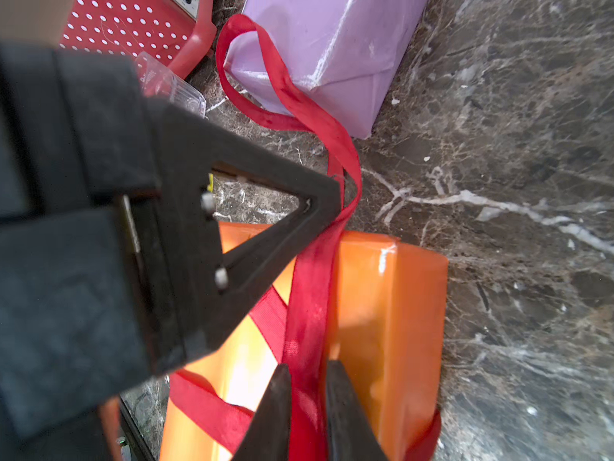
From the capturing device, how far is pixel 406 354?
10.0 centimetres

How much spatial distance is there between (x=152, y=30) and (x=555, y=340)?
1.743 feet

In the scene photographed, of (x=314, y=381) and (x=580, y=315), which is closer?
(x=314, y=381)

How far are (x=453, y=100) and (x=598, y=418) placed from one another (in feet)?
0.619

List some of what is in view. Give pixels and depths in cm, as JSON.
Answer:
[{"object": "orange box", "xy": [387, 310], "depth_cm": 9.0}]

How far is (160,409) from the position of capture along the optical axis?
379 millimetres

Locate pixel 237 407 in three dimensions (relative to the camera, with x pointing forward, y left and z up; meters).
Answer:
(0.130, 0.035, -0.083)

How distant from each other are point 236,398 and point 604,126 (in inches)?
9.40

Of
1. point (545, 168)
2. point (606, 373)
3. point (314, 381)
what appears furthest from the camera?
point (545, 168)

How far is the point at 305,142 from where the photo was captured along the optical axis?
0.887 ft

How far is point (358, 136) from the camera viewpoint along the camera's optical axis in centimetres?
22.4

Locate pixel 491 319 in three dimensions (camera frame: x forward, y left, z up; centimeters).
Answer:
(15.8, -11.3, -5.1)

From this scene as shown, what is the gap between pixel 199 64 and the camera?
1.445 feet

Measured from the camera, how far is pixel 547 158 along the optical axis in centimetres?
15.1

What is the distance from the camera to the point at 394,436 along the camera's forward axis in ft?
0.301

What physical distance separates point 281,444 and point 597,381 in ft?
0.549

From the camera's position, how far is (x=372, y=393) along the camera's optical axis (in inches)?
3.51

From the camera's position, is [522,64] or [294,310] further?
[522,64]
